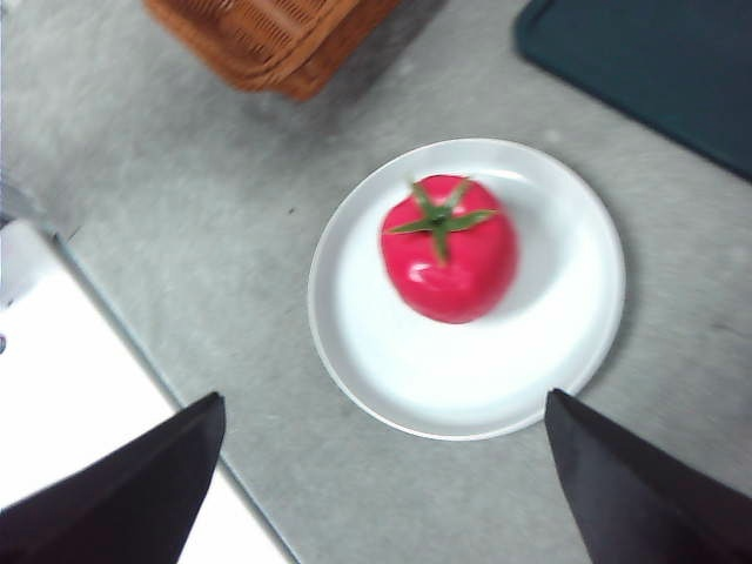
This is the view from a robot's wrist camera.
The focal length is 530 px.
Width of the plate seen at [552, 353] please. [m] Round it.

The plate seen at [552, 353]: about 0.19 m.

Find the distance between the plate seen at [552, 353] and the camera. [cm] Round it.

I'd estimate 30 cm.

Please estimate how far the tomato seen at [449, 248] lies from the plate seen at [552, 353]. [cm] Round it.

About 9 cm, straight-line.

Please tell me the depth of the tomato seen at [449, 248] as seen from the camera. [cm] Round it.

Depth: 28 cm.

